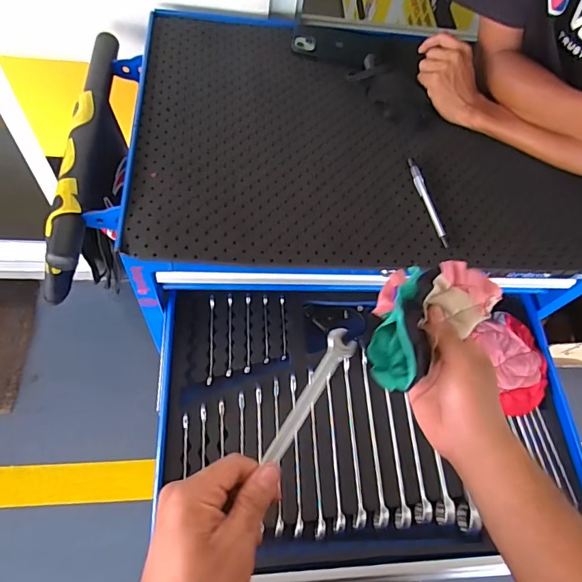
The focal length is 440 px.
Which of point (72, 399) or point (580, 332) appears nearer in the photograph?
point (72, 399)

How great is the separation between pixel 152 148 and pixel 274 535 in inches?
20.61

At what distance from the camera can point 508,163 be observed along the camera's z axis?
2.188ft

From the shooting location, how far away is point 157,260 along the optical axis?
51.4 cm

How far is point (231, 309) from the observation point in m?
0.67

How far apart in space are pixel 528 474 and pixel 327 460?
0.952 ft

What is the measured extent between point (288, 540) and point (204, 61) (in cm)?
70.0

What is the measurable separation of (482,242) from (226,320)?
37.8cm

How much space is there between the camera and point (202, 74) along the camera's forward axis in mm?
681

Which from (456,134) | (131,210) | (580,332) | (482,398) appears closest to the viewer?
(482,398)

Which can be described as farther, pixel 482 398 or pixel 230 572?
pixel 482 398

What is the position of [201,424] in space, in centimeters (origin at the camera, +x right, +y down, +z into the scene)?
(-11.9, 17.7, 58.4)

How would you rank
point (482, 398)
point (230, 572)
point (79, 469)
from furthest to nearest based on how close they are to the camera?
1. point (79, 469)
2. point (482, 398)
3. point (230, 572)

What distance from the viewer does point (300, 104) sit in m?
0.68

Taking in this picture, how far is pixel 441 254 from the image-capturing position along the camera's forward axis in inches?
22.48

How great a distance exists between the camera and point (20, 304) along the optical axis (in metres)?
1.44

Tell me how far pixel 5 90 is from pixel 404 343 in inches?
38.41

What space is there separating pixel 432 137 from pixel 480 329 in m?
0.30

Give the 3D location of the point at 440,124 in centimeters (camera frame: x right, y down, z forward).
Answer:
(23.1, -25.7, 67.9)

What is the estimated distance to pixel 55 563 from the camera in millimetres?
1167

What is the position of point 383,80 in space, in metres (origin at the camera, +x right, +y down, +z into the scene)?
(0.142, -0.324, 0.675)

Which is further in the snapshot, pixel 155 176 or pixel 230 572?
pixel 155 176

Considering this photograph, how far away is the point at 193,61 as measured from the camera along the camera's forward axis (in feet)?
2.26
